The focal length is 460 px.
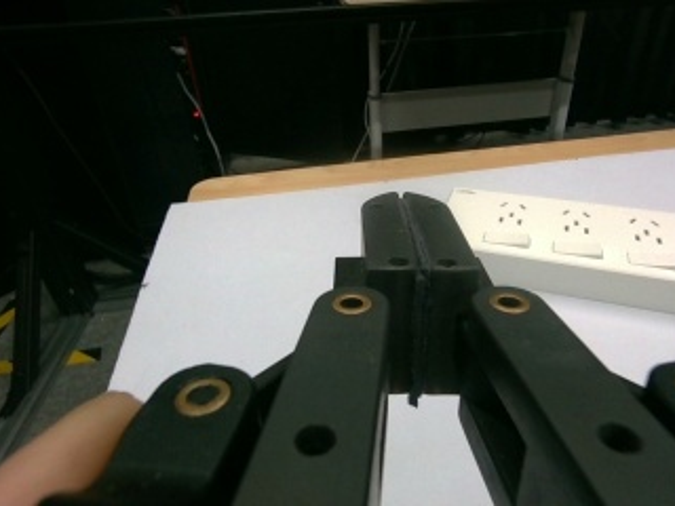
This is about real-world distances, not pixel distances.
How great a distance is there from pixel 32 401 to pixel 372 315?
52.88 inches

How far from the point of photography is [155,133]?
1.432 meters

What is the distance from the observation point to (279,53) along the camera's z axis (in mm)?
1790

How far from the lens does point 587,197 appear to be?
0.387 meters

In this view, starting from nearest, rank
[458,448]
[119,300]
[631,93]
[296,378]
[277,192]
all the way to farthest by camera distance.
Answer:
1. [296,378]
2. [458,448]
3. [277,192]
4. [119,300]
5. [631,93]

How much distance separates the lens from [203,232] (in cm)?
38.4

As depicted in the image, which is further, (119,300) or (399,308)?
(119,300)

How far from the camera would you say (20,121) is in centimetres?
113.4

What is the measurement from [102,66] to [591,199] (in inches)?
51.94

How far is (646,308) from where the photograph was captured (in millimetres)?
266

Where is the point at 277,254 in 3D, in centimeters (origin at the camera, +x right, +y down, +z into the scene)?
(-4.5, 0.1, 34.9)

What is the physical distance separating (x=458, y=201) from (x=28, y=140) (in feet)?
3.945

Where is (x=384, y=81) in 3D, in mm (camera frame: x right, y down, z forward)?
(201, -719, 1894)

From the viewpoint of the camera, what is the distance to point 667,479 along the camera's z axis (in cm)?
4.4

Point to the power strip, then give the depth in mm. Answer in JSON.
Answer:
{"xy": [640, 247], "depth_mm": 279}

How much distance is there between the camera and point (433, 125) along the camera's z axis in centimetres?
180.7

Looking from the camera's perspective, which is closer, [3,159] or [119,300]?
[3,159]

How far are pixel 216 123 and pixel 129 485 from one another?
6.918 feet
